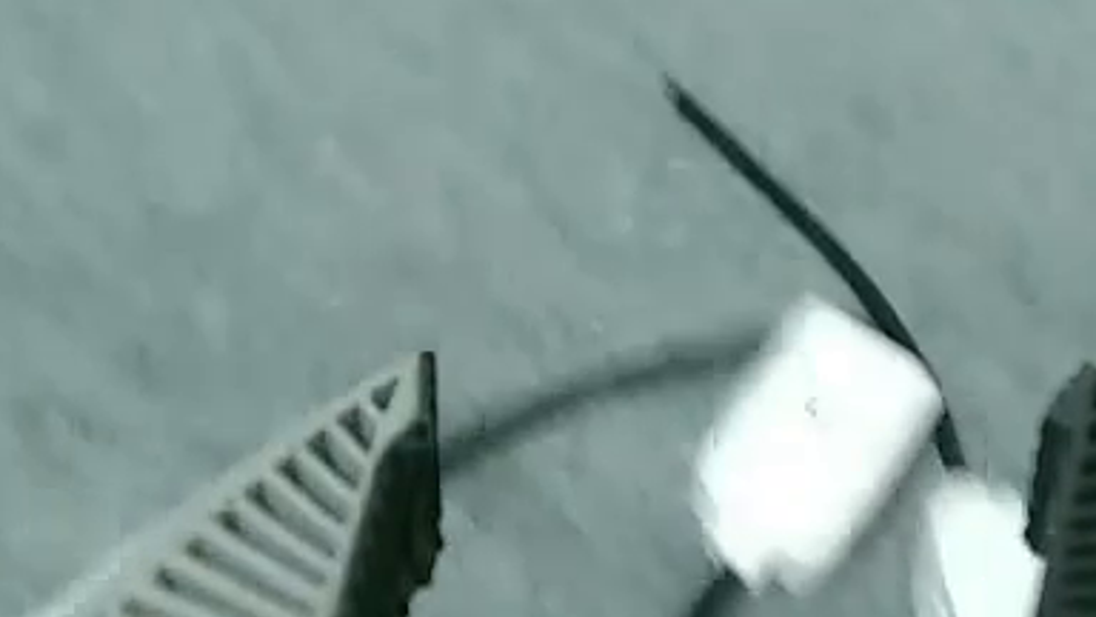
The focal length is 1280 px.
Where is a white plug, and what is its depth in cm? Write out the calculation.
Position in the image: (826, 424)
Edge pixels: (730, 566), (884, 339)
Apparent size = sqrt((884 - 730)^2 + (566 - 339)^2) = 274 px
Real size ≈ 5.5 cm
Depth = focal length * real size / apparent size = 1280 * 5.5 / 274 = 25.7 cm
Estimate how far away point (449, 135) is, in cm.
29.3
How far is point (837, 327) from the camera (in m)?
0.259
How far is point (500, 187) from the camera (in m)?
0.286
